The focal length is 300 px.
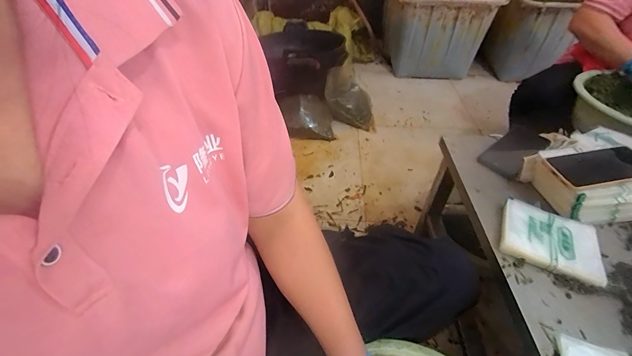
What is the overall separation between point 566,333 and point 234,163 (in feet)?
1.559

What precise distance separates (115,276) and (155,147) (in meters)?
0.085

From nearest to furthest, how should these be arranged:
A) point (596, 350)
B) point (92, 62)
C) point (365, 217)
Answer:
1. point (92, 62)
2. point (596, 350)
3. point (365, 217)

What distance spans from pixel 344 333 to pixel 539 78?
1160mm

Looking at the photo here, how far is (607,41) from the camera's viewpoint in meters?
0.955

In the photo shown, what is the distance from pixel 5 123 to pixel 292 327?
45.8 cm

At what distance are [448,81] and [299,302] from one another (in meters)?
2.001

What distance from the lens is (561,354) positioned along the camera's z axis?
14.89 inches

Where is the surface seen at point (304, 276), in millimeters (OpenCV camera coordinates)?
(-15, 126, 388)

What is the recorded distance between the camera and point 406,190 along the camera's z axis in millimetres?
1252

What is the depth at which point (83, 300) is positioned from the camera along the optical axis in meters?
0.177

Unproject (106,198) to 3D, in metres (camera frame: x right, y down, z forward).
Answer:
(-0.126, 0.012, 0.183)

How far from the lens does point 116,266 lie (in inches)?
7.50

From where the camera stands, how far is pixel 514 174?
618 mm

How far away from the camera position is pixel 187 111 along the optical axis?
21.1 centimetres

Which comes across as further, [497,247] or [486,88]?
[486,88]

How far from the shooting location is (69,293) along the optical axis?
0.171 m

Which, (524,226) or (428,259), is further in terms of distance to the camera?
(524,226)

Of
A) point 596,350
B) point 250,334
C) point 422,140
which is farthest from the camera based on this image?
point 422,140

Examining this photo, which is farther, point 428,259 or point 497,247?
point 497,247

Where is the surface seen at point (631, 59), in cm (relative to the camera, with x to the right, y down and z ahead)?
(94.8, -35.6, 90.9)

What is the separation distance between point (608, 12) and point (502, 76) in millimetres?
1326

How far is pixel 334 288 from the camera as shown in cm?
39.2
